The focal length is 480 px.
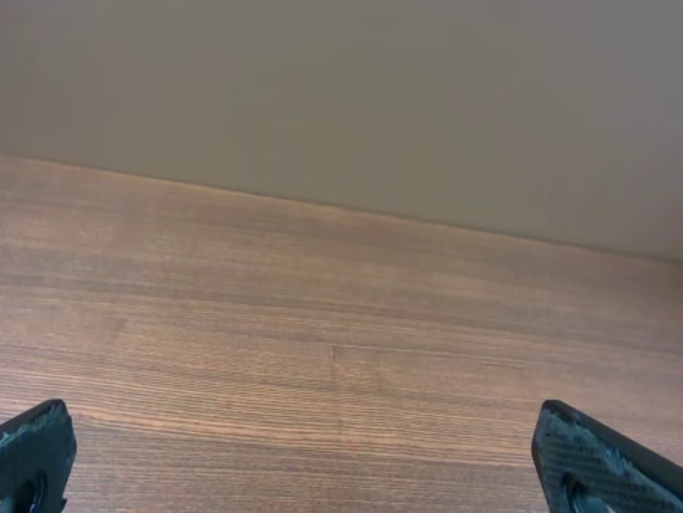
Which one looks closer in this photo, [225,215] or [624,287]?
[225,215]

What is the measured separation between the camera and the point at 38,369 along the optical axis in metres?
0.295

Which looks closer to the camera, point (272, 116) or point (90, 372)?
point (90, 372)

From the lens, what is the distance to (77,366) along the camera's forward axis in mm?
305

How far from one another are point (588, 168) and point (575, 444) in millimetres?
643

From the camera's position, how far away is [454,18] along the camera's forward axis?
0.525 meters

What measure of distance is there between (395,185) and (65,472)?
1.862 ft

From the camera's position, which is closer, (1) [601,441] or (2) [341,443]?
(1) [601,441]

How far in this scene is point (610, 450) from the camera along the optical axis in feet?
0.250

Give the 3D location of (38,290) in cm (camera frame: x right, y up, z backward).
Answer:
(-23.9, -2.7, -35.8)

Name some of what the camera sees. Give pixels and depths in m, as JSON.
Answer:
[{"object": "plain beige wall", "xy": [351, 93], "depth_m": 0.556}]

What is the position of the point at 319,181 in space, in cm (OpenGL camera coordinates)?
(-2.9, 9.6, -61.2)

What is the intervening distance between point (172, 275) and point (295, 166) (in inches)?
9.45

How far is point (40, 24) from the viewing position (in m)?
0.480

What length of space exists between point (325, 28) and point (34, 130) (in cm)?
36.0

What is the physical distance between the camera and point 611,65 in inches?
22.61

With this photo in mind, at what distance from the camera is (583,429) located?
0.272 feet

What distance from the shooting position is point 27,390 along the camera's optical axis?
0.918 feet
